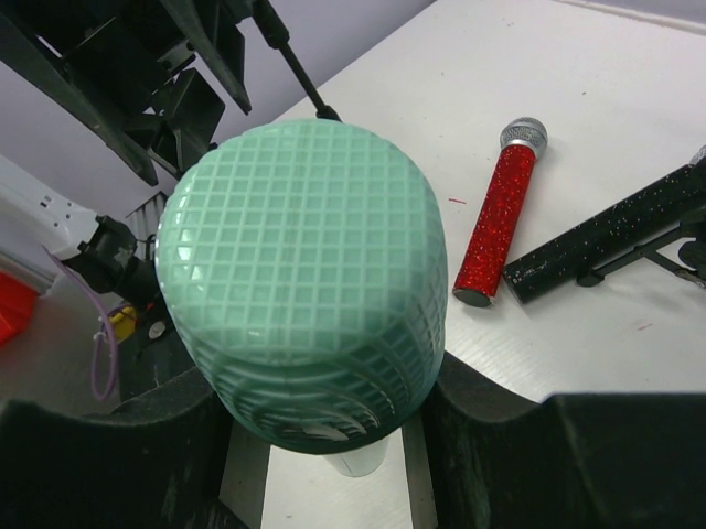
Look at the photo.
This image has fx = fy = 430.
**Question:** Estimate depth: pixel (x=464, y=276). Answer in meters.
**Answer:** That's 0.416 meters.

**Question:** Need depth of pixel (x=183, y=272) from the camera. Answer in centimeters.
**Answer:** Close to 6.4 centimeters.

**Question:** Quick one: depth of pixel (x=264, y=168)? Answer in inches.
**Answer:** 2.8 inches, roughly.

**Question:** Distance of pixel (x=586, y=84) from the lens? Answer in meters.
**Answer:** About 0.535 meters.

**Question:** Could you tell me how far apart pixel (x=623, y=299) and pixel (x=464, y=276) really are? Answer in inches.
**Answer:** Close to 5.4 inches.

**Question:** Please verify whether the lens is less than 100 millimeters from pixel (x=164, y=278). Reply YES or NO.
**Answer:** YES

